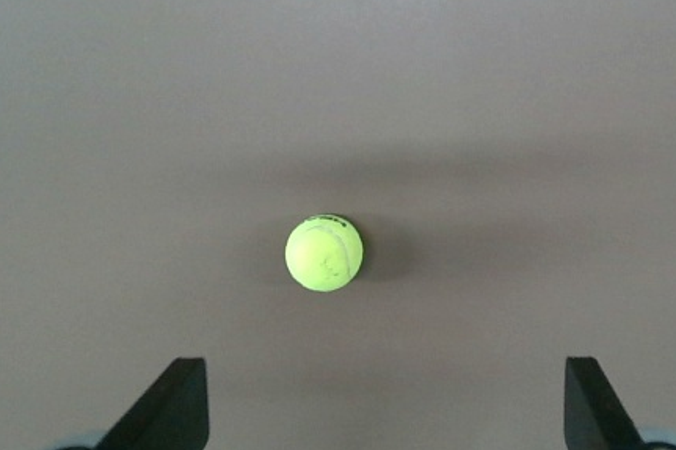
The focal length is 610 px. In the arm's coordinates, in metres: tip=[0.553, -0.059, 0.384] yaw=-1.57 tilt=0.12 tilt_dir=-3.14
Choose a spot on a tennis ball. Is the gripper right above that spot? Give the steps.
Tennis ball: pixel (325, 243)
Going straight down, the gripper lands at: (414, 122)
Error right in the image ≈ -0.074 m
Error up in the image ≈ -0.087 m
Image right, in the arm's axes = (cos(yaw), sin(yaw)) = (cos(-1.57), sin(-1.57)) = (0.001, -1.000)
Image up, in the arm's axes = (-sin(yaw), cos(yaw)) = (1.000, 0.001)
Move = error right * image right + error up * image up = -0.074 * (0.001, -1.000) + (-0.087) * (1.000, 0.001) = (-0.087, 0.074) m
Goal = tip + move = (0.553, -0.059) + (-0.087, 0.074) = (0.466, 0.015) m
Distance to move = sqrt((-0.087)^2 + 0.074^2) = 0.114 m
Lined up (within 0.02 m)? 0.114 >= 0.02, so no
